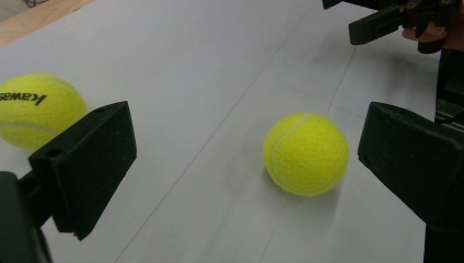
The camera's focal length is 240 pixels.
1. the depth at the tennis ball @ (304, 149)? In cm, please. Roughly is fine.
About 17 cm from the camera.
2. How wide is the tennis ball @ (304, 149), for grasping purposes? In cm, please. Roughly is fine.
roughly 6 cm
